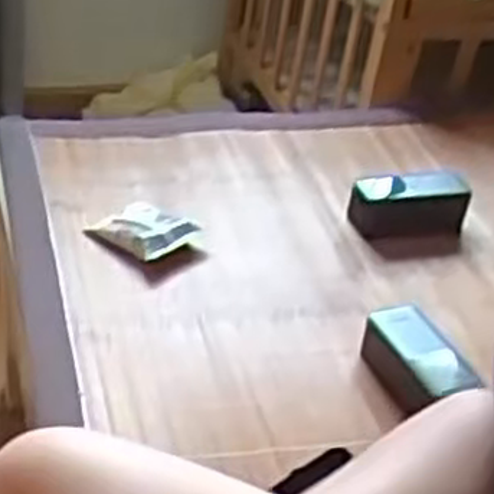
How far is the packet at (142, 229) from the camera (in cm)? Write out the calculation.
Edges: (84, 232), (200, 226)
Real size ~ 12.6 cm
Size in pixels = sqrt((200 - 84)**2 + (232 - 226)**2) = 116 px
Focal length ~ 1050 px
Distance from the camera = focal length * real size / size in pixels = 1050 * 12.6 / 116 = 114.1 cm
